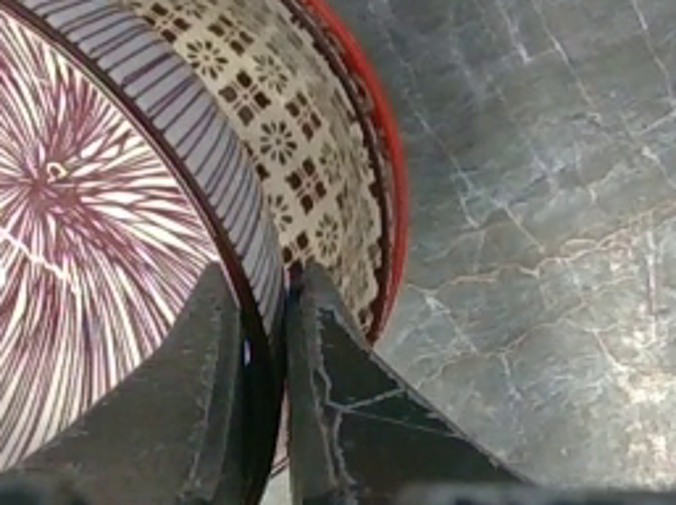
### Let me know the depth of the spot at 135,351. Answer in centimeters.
18.1

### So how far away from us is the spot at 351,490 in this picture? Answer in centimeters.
7.4

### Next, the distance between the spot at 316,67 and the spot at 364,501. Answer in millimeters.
106

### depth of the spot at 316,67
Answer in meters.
0.167

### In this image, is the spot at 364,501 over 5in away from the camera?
no

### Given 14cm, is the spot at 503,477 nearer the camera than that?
yes

